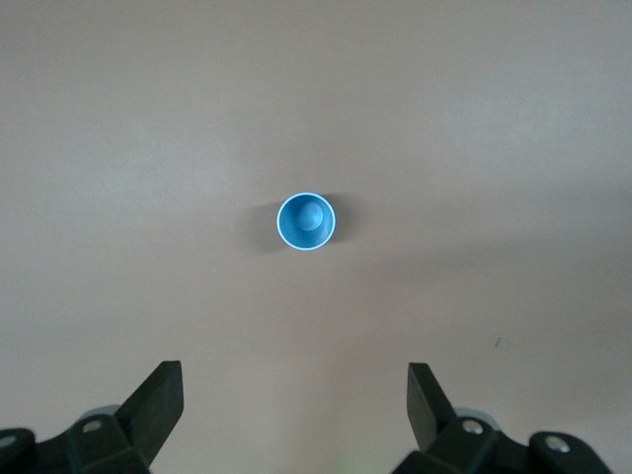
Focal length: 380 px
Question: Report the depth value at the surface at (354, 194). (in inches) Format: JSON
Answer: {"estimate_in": 24.2}

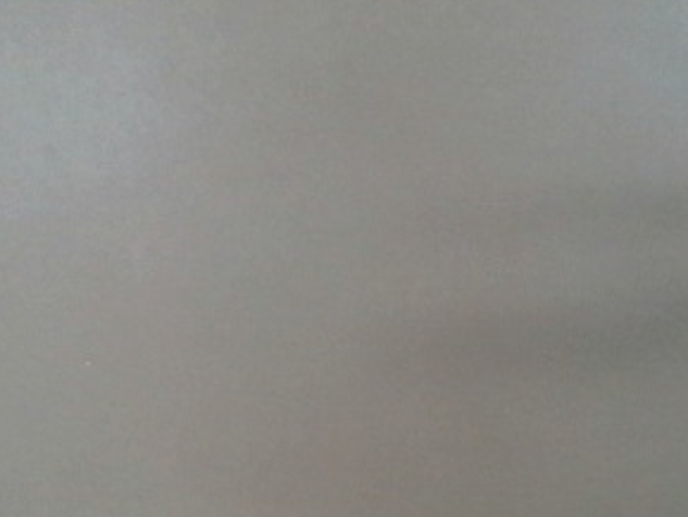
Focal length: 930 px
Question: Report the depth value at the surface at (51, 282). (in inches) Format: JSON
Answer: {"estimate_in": 23.6}

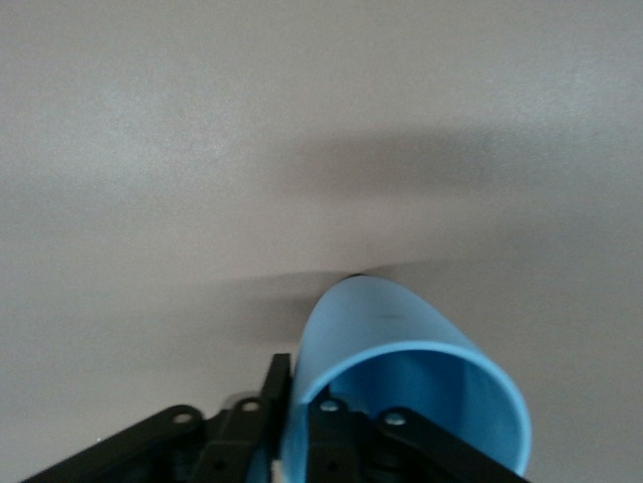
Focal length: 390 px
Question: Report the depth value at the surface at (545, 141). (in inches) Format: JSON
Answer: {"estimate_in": 7.7}

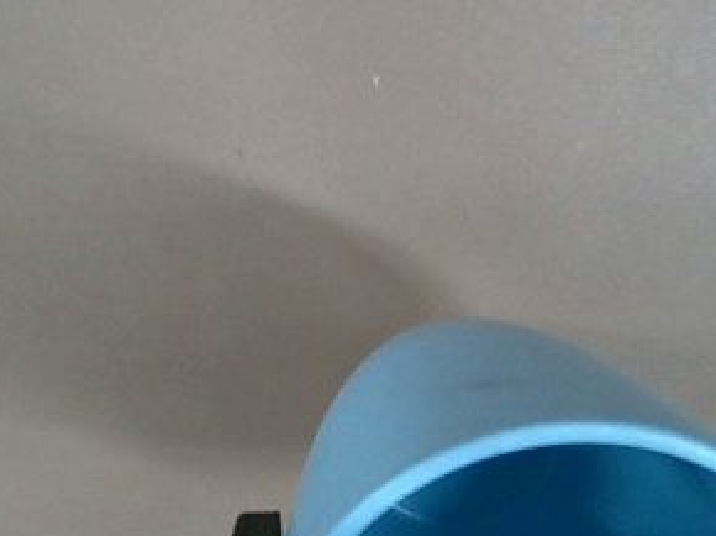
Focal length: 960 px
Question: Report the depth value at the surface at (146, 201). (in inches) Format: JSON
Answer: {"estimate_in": 9.3}

